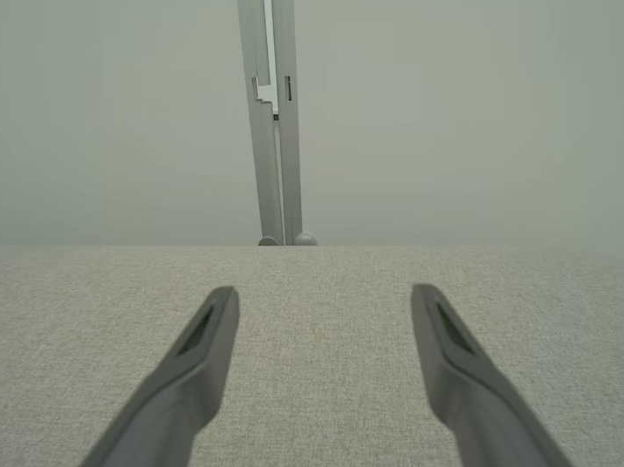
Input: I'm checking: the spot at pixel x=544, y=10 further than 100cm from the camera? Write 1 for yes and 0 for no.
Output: 0
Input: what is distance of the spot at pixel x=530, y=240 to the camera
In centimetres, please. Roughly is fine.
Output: Looks like 74cm.
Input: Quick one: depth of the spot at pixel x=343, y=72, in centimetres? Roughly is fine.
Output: Its depth is about 65cm.
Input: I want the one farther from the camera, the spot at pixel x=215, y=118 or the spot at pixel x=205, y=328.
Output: The spot at pixel x=215, y=118 is more distant.
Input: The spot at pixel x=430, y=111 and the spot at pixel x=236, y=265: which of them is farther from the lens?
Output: The spot at pixel x=430, y=111 is more distant.
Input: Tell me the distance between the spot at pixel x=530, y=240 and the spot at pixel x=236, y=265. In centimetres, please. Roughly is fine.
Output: About 56cm apart.
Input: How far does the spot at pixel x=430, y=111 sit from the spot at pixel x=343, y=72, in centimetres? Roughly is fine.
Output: They're about 14cm apart.
